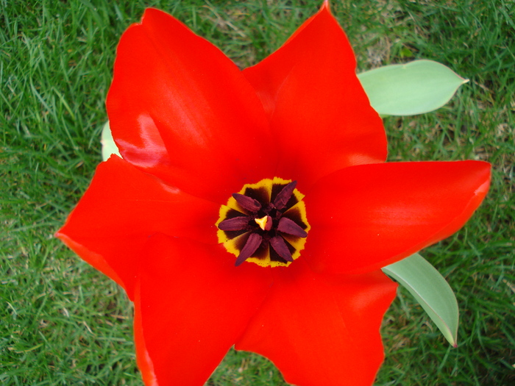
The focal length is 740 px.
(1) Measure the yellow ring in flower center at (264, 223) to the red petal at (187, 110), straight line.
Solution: 44 mm
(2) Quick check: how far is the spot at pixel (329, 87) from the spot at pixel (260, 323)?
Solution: 79 mm
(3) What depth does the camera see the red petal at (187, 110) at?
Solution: 236 mm
